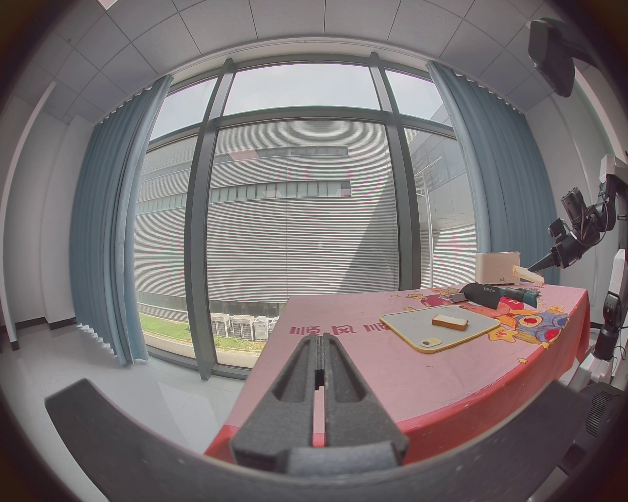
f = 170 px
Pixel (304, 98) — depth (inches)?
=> Pixel (304, 98) sits about 44.4 in away.
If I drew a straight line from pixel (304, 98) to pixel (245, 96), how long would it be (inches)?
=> Around 21.0 in, point to point.
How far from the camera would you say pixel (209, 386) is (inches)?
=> Maybe 33.2 in.
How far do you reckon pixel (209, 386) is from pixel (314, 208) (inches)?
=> Just about 55.8 in.
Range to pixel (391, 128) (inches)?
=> I'd say 42.0 in.
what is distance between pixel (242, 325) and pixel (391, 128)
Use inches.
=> Roughly 71.0 in.
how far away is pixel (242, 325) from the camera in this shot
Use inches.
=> Somewhere near 43.0 in.
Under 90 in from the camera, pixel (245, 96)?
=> yes
